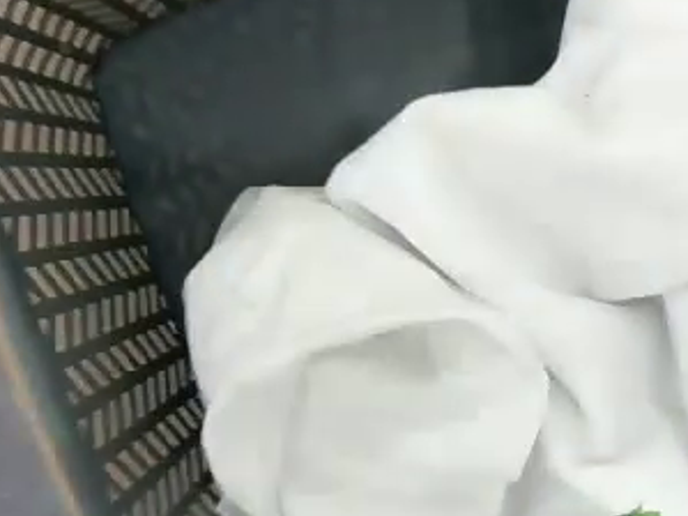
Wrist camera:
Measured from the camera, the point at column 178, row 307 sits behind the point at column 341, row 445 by 12.0 cm.
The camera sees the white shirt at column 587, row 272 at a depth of 22.3 cm.
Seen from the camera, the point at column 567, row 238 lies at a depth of 22.2 cm.
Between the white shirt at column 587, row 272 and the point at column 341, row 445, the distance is 9.0 cm.
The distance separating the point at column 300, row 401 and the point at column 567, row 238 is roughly 9.2 cm.
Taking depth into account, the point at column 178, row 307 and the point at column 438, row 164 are 17.5 cm apart.
